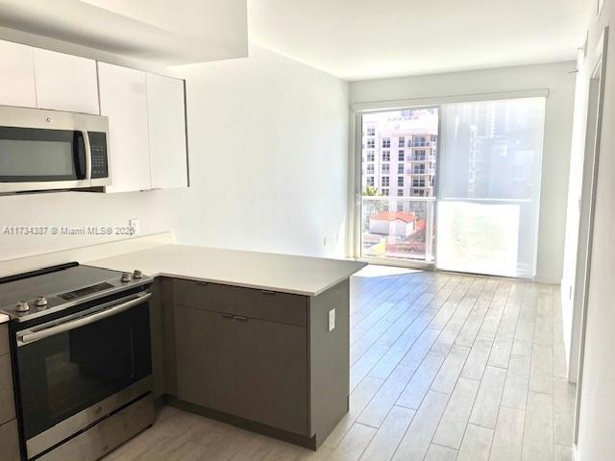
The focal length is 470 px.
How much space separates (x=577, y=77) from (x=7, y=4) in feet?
17.0

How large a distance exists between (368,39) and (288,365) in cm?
318

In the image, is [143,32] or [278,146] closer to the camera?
[143,32]

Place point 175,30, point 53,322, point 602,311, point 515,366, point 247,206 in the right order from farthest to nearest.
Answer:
point 247,206, point 515,366, point 175,30, point 53,322, point 602,311

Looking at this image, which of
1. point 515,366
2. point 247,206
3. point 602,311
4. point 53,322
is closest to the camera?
point 602,311

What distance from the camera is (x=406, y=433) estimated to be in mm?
2617

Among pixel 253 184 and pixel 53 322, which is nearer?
pixel 53 322

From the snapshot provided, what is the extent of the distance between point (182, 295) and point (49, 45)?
152 centimetres

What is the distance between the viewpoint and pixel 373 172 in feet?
22.4

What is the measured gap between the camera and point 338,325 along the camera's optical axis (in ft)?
8.68

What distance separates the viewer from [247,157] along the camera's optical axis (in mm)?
4402

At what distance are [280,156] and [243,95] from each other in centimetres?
86

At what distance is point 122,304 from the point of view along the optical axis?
2.36 meters

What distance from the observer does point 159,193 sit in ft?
11.2

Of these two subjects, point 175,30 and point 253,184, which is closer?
point 175,30

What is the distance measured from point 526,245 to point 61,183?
5414 mm

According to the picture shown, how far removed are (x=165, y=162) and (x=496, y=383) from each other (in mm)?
2609

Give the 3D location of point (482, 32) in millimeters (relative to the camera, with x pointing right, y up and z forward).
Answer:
(1537, 1739, 4156)

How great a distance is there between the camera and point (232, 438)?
2576 mm

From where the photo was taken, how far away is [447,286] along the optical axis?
563 centimetres

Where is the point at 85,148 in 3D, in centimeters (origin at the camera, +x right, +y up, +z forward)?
(-110, 41, 235)

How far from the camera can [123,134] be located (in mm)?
2637

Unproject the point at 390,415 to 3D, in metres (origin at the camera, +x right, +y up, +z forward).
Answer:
(0.49, -1.09, 2.80)
